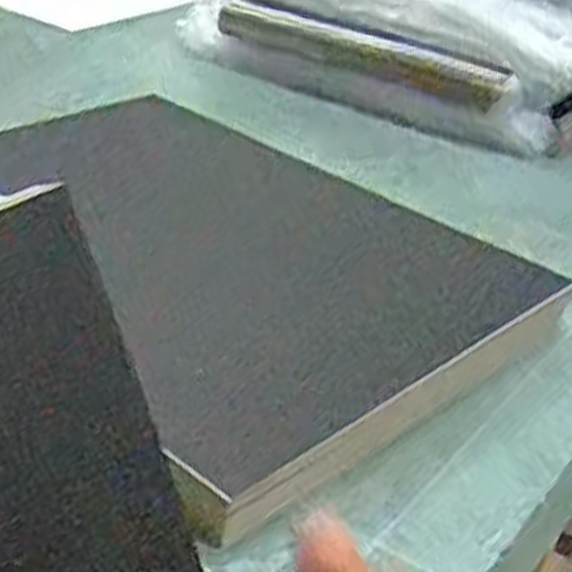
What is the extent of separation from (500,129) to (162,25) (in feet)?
1.72

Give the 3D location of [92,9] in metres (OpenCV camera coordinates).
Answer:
(-0.345, -0.492, 1.864)

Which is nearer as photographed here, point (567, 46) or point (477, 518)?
point (477, 518)

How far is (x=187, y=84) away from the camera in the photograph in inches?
48.10

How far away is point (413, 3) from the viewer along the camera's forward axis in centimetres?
115.4

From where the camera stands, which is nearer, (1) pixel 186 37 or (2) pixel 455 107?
(2) pixel 455 107

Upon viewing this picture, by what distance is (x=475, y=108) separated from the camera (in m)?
1.11

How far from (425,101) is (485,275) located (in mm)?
366

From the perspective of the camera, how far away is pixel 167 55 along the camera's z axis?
1.31m

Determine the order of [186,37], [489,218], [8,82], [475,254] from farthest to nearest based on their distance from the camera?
1. [186,37]
2. [8,82]
3. [489,218]
4. [475,254]

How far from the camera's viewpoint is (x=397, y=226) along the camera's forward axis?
88.2cm

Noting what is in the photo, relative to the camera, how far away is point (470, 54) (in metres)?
1.13

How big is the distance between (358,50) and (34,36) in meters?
0.44

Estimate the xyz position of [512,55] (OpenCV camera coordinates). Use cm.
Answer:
(24.0, -24.3, 110.4)

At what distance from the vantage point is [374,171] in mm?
1118

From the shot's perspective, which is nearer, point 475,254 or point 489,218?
point 475,254

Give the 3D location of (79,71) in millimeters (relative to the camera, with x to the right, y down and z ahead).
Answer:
(-251, -260, 1264)

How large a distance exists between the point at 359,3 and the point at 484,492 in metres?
0.72

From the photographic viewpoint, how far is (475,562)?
23.24 inches

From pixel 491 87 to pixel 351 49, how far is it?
186mm

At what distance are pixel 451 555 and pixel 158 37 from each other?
943 millimetres

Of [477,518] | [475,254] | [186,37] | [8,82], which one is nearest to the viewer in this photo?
[477,518]

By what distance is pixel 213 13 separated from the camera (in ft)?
4.41
